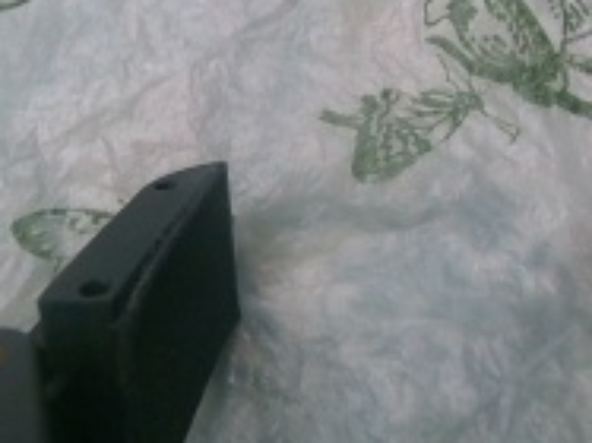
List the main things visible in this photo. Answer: Black gripper part, crinkled printed sheet
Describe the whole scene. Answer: A dark, angular gripper part with two small holes enters from the lower left. Behind it, a wrinkled, whitish plastic-like surface with green butterfly prints fills the rest of the view. The image is slightly blurry and dimly lit.
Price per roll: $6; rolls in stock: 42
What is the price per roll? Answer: $6
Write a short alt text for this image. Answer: A black gripper part reaches over a crinkled, pale sheet printed with green butterflies.
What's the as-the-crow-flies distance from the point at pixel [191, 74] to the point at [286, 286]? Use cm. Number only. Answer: 4.6
